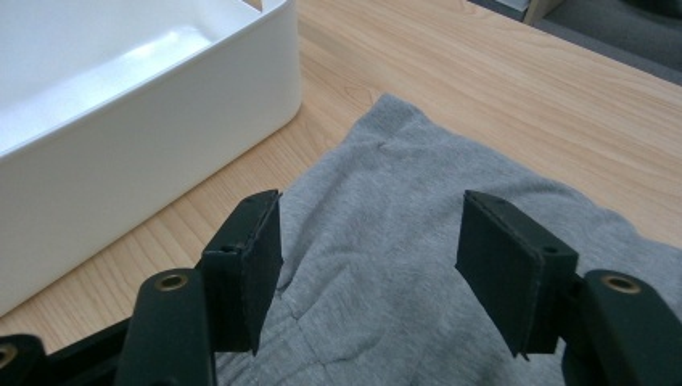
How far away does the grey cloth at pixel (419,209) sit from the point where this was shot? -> 0.184 meters.
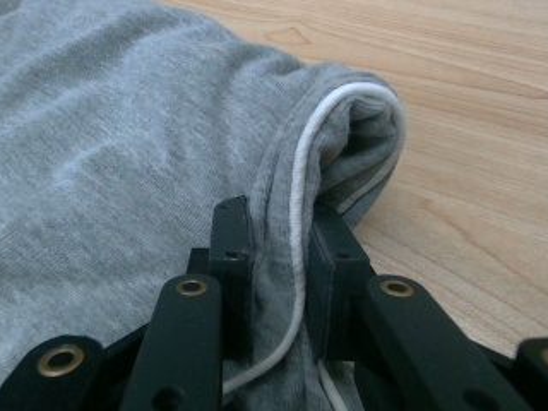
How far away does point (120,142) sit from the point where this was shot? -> 0.093 meters.
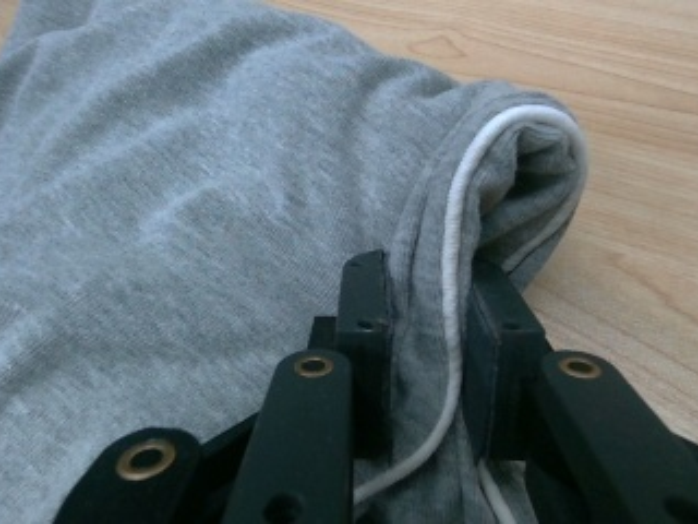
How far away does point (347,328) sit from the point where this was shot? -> 0.069 meters.
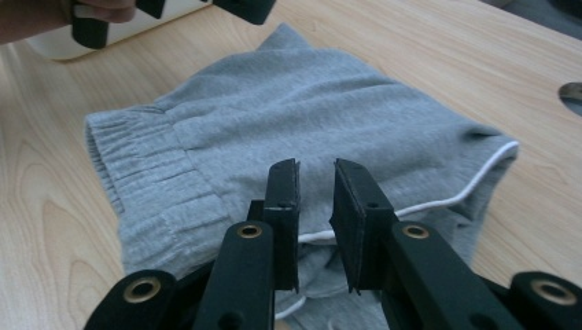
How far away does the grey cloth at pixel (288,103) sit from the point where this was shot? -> 0.201 meters.
